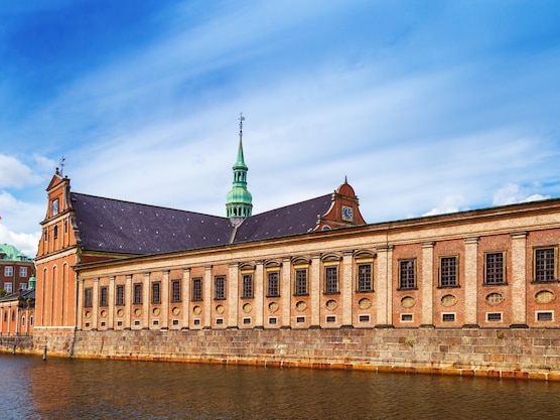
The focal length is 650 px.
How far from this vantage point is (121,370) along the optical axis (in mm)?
46125

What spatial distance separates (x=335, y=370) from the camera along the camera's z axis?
4178 centimetres

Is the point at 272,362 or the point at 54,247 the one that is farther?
the point at 54,247

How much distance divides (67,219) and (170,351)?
25.1 m

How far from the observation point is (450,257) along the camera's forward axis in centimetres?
3875

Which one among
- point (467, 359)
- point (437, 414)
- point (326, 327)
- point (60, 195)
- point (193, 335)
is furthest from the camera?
point (60, 195)

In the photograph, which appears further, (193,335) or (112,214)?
(112,214)

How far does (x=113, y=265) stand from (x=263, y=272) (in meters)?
20.1

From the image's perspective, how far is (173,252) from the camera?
5690 cm

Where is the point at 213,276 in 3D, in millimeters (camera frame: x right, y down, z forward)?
(-5538, 5501, 53519)

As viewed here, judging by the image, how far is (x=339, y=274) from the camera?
4440 cm

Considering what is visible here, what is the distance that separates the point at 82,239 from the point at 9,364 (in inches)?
678

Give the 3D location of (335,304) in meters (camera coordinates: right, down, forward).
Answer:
(3.85, 6.52, 44.40)

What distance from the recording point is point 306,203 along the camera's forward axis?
246 feet

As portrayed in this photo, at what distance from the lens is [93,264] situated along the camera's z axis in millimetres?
65867

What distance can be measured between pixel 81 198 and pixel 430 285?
49.1 metres

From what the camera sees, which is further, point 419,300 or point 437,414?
point 419,300

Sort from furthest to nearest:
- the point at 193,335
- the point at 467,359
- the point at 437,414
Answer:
the point at 193,335 → the point at 467,359 → the point at 437,414

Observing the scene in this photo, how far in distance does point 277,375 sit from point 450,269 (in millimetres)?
12251

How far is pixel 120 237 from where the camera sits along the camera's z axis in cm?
7505

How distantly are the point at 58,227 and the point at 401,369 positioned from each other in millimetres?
49318

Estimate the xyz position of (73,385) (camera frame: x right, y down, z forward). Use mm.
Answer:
(-11558, 9791, 36285)

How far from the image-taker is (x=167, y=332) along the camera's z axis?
2206 inches
